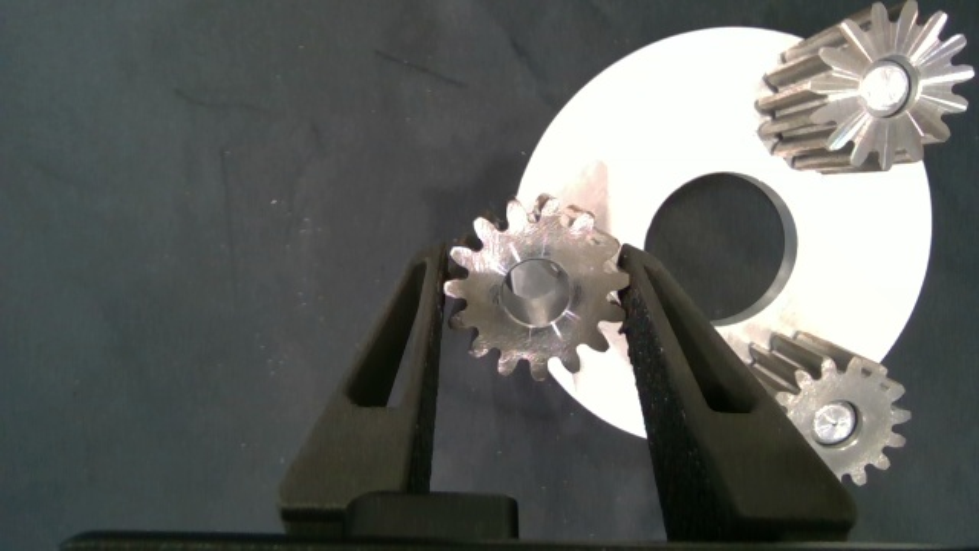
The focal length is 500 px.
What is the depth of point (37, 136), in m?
0.165
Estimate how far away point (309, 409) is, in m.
0.179
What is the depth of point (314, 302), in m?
0.173
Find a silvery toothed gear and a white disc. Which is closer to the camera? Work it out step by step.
Silvery toothed gear: at (539, 288), depth ≈ 11.2 cm
White disc: at (653, 129), depth ≈ 15.8 cm
Compare the depths: 11.2 < 15.8
Closer: silvery toothed gear
